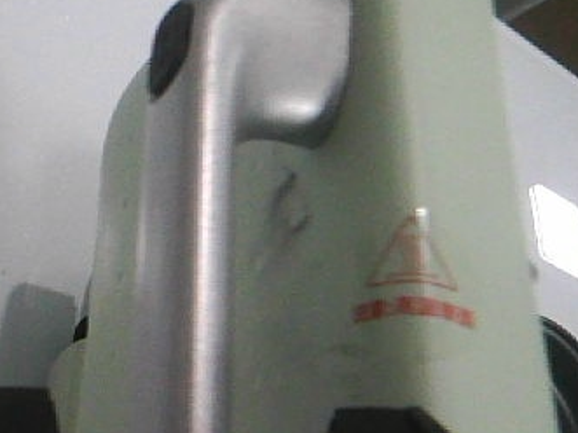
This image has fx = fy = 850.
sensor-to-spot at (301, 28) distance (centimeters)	17.5
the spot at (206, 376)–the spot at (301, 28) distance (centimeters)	8.3
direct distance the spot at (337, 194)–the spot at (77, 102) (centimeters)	28.0
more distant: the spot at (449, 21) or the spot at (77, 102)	spot at (77, 102)
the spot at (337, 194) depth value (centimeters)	17.1
